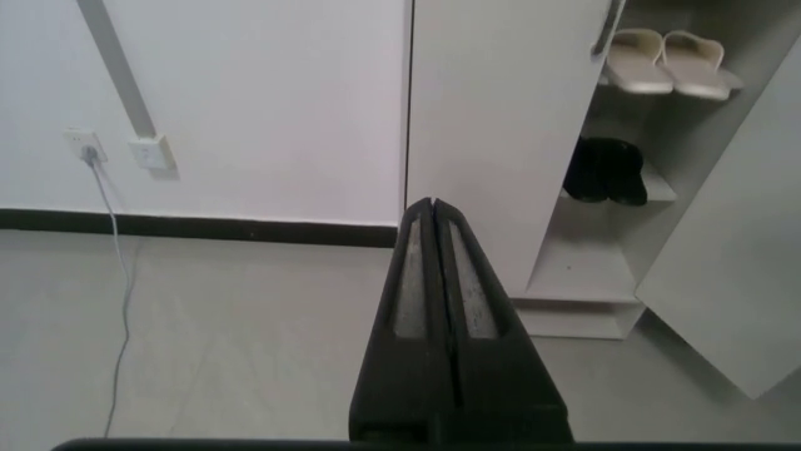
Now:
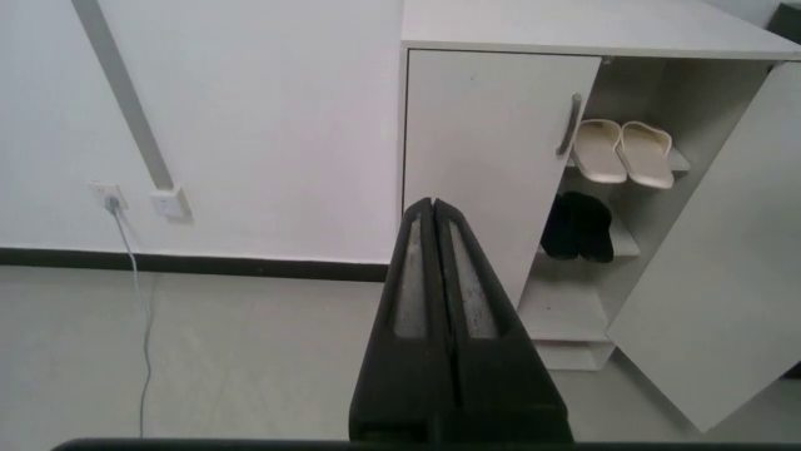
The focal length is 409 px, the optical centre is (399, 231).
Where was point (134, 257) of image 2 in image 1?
[115, 218]
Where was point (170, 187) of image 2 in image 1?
[152, 134]
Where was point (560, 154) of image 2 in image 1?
[595, 55]
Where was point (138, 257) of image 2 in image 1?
[119, 218]
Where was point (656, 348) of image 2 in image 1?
[696, 305]
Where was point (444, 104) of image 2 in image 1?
out of view
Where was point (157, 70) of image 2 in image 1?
out of view
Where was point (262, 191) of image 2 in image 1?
[252, 138]
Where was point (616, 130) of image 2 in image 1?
[656, 43]
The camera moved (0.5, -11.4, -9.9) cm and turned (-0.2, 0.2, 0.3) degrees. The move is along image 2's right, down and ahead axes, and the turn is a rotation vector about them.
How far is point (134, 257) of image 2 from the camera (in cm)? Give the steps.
Match in image 1: (115, 218)
Lens distortion: small
Corrected for the turn = (115, 218) rotated by (0.2, -0.2, -0.3) degrees = (113, 218)
Disparity in y = 218 - 257 = -39 px
Pixels from centre = 218 - 231 = -13 px
Depth = (focal length * move down - pixels from centre * move ahead) / disparity = (409 * (-11.4) - (-13) * (-9.9)) / (-39) = (-4662.6 - 128.7) / (-39) = -4791.3 / (-39) = 122.9 cm
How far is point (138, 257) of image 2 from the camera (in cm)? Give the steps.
Match in image 1: (119, 218)
Lens distortion: small
Corrected for the turn = (119, 218) rotated by (0.2, -0.2, -0.3) degrees = (117, 218)
Disparity in y = 218 - 257 = -39 px
Pixels from centre = 218 - 231 = -13 px
Depth = (focal length * move down - pixels from centre * move ahead) / disparity = (409 * (-11.4) - (-13) * (-9.9)) / (-39) = (-4662.6 - 128.7) / (-39) = -4791.3 / (-39) = 122.9 cm
